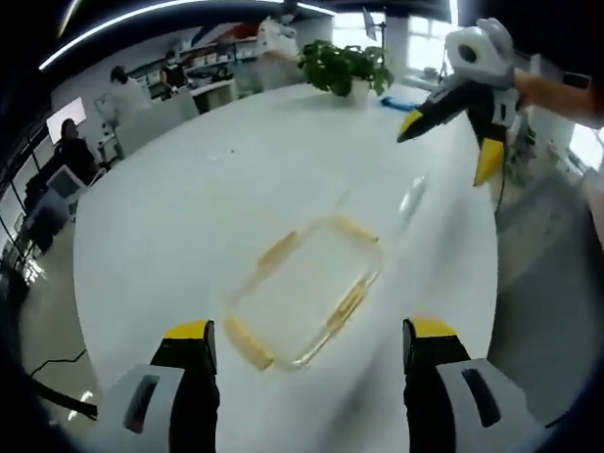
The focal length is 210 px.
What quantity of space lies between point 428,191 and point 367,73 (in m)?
0.606

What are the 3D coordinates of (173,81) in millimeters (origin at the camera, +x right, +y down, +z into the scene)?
(-2478, -2730, 2648)

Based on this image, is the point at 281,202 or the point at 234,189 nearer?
the point at 281,202

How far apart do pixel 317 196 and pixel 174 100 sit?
984mm

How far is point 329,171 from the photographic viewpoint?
0.377 meters

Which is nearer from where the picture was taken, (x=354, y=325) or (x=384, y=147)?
(x=354, y=325)

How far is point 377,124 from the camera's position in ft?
1.836

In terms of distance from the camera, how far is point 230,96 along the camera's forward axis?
258.3cm

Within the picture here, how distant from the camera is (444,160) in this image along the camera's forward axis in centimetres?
40.5

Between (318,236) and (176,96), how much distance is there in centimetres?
106.0

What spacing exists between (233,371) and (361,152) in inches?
17.93

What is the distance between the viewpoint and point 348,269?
0.773ft

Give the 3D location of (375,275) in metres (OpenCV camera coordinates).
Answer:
(0.085, 0.057, 0.226)

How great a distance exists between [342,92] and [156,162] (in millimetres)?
723

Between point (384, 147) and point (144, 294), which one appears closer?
point (144, 294)

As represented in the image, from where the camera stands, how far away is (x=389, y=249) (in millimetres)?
249

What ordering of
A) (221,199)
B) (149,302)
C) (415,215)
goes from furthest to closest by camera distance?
1. (221,199)
2. (415,215)
3. (149,302)

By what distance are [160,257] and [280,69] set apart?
1441 mm

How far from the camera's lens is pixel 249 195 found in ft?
1.130

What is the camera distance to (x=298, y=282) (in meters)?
0.229

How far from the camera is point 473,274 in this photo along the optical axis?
205 mm

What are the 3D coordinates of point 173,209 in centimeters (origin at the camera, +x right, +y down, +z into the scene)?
(-24.3, -3.1, 33.9)

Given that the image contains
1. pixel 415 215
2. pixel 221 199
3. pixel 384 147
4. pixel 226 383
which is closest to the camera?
pixel 226 383
